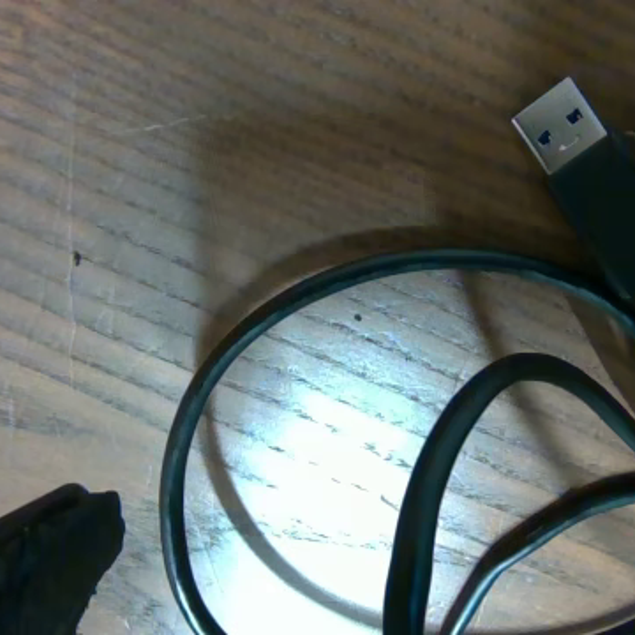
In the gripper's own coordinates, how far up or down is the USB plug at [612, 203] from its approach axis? Up: 4.6 cm.
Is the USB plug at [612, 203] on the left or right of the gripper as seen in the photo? Right.
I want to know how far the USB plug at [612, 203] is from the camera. 10.2 cm.
